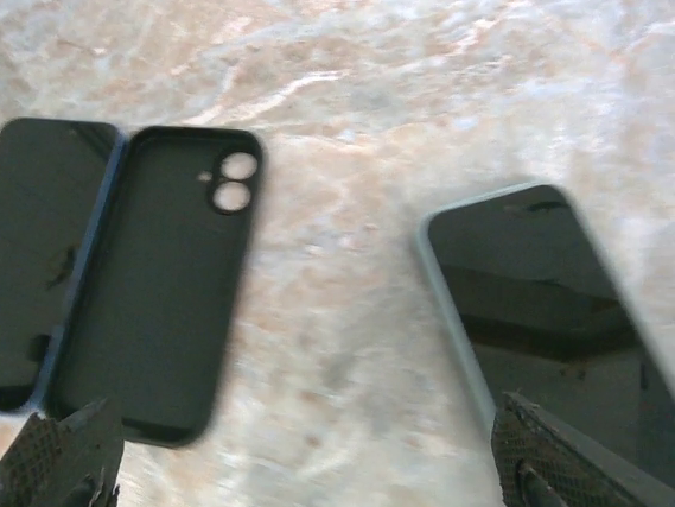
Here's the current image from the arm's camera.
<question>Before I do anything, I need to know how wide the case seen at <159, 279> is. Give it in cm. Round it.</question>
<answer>7 cm</answer>
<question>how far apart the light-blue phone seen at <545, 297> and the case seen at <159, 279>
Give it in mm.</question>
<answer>168 mm</answer>
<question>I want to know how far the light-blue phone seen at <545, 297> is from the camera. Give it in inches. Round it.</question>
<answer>8 in</answer>
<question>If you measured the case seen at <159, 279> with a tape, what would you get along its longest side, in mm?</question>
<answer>141 mm</answer>
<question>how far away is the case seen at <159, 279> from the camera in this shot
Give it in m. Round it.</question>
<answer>0.21 m</answer>
